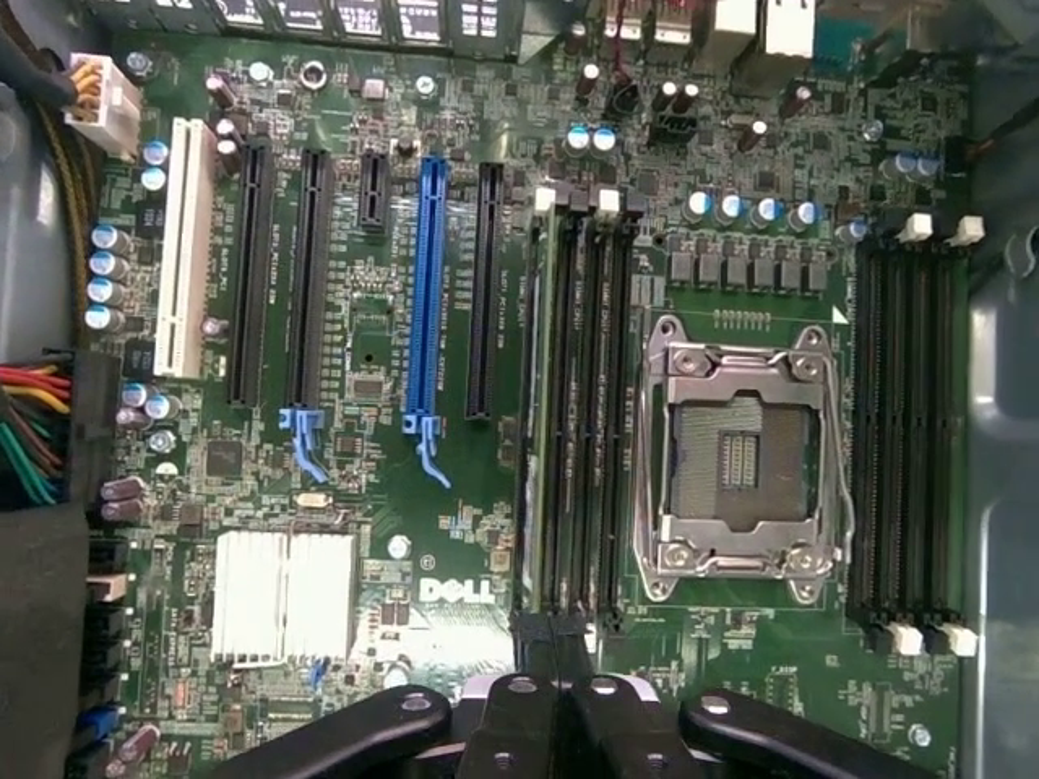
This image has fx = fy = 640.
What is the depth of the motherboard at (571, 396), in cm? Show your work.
True size: about 30.6 cm
Edge pixels: (124, 396), (963, 396)
Apparent size = 963 - 124 = 839 px
Depth = focal length * true size / apparent size = 640 * 30.6 / 839 = 23.3 cm
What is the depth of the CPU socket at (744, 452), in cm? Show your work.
True size: about 8.4 cm
Edge pixels: (742, 577), (747, 348)
Apparent size = sqrt((747 - 742)^2 + (577 - 348)^2) = 229 px
Depth = focal length * true size / apparent size = 640 * 8.4 / 229 = 23.5 cm
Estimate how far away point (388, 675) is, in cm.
22.5
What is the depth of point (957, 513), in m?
0.243
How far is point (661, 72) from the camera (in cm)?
24.1
